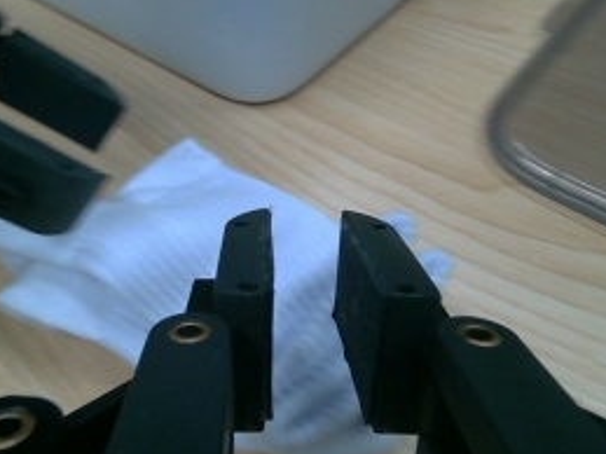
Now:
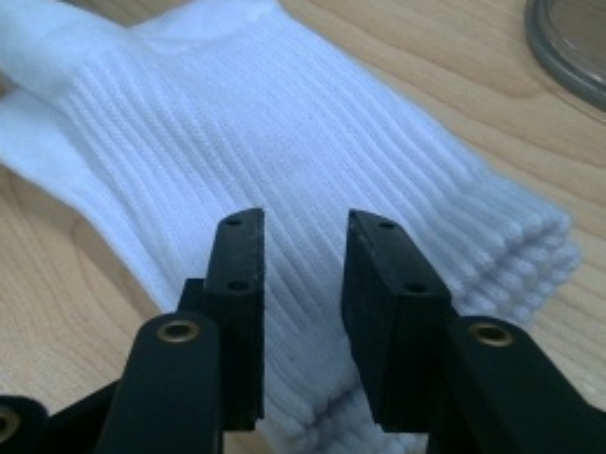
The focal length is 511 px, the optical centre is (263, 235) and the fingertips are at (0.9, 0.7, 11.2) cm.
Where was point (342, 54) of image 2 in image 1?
[349, 163]
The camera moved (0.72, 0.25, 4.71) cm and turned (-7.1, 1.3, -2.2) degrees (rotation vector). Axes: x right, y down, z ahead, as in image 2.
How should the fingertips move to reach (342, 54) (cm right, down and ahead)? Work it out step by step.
Same point in image 1: (349, 163)
Lens distortion: small
Without the rotation = (349, 163) rotated by (7.1, -1.3, 2.2) degrees = (343, 101)
Disparity in y = 101 - 54 = 47 px
Pixels from centre = 101 - 235 = -134 px
Depth = (focal length × move down - pixels from centre × move ahead) / disparity = (511 × 0.25 - (-134) × 4.71) / 47 = (127.75 - (-631.14)) / 47 = 758.89 / 47 = 16.1 cm
Right of the camera = (x - centre x) × depth / focal length = (342 - 263) × 16.1 / 511 = 2.5 cm
Down from the camera = (y - centre y) × depth / focal length = (54 - 235) × 16.1 / 511 = -5.7 cm
Offset = (right, down, depth) - fingertips = (2.5, -5.7, 16.1) - (0.9, 0.7, 11.2) = (1.6, -6.4, 4.9) cm
Between the fingers? no
